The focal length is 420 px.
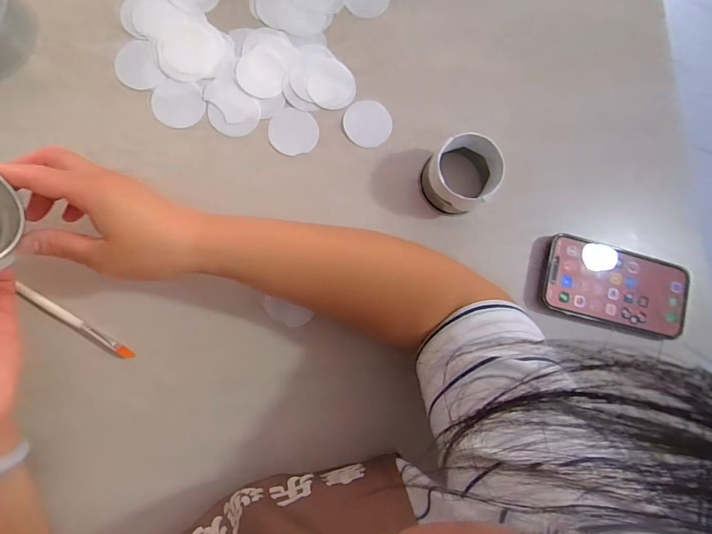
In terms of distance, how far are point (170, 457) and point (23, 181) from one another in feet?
0.837

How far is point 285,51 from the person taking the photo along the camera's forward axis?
420 millimetres

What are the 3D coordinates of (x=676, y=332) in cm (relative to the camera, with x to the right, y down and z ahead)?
(33.1, 6.8, 43.3)

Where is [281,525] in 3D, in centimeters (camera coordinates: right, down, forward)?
(-5.1, 17.5, 28.4)

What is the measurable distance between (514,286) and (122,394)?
1.265 feet

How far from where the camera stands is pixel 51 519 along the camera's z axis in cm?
34.4

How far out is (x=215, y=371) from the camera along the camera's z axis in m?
0.393

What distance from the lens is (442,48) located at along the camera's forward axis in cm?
43.9

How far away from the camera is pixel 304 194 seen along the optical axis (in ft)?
1.360

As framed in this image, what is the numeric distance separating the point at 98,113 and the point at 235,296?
0.217 m

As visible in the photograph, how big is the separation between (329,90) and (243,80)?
84 millimetres

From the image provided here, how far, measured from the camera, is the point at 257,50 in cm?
41.6

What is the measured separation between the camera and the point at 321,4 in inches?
17.02

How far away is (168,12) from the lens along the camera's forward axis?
408mm

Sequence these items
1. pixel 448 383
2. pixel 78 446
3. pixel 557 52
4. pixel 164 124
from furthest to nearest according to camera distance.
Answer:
pixel 557 52 > pixel 164 124 > pixel 78 446 > pixel 448 383

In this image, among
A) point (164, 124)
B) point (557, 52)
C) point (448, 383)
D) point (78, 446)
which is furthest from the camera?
point (557, 52)

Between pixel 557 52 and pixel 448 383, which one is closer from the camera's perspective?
pixel 448 383

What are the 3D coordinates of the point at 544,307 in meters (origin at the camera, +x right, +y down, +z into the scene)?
(0.187, 0.040, 0.417)

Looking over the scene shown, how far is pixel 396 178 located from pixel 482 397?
230 mm

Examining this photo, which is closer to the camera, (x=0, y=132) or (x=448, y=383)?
(x=448, y=383)

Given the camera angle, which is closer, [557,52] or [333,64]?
[333,64]

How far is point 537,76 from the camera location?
0.611 metres

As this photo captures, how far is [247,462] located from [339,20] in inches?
17.64
